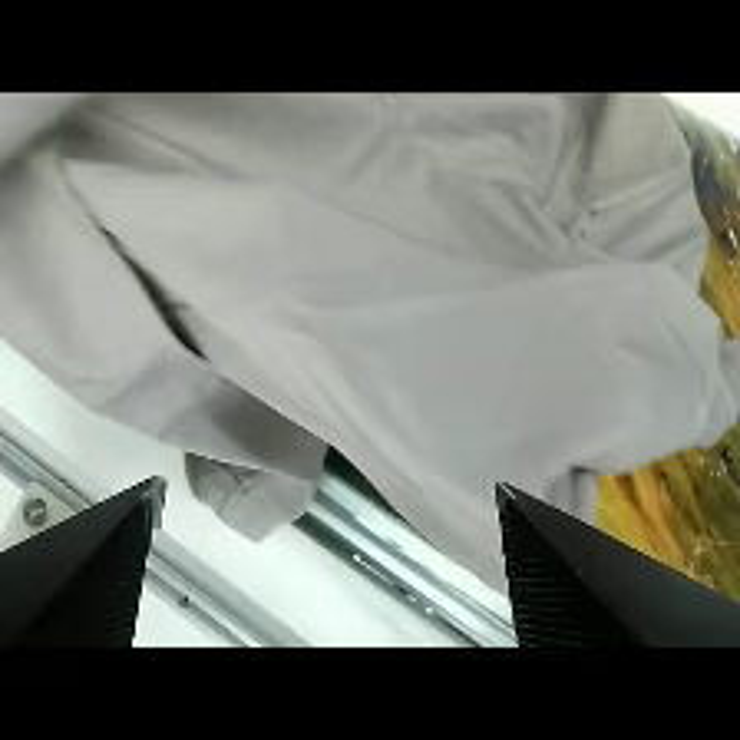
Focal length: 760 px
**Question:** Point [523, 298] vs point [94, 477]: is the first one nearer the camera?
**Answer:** Yes

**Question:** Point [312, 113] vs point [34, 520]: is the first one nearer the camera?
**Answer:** Yes

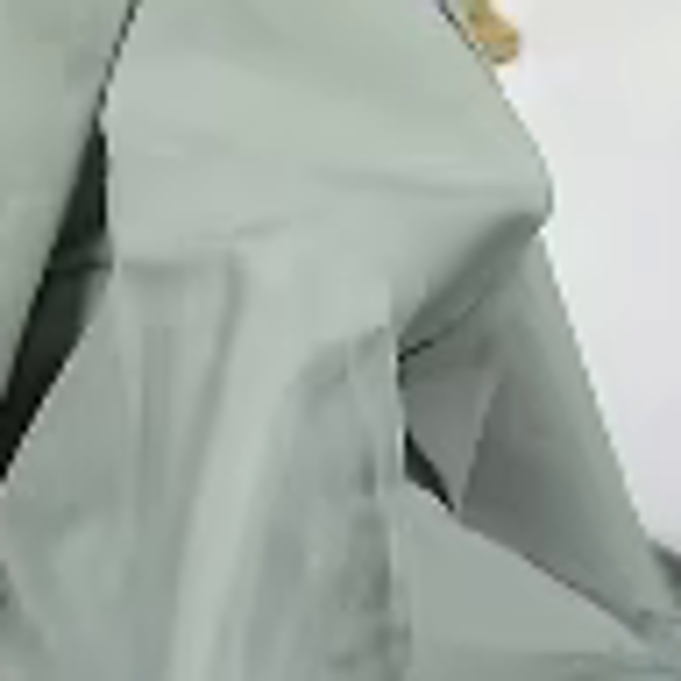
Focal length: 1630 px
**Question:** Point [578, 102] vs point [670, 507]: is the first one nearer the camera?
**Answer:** No

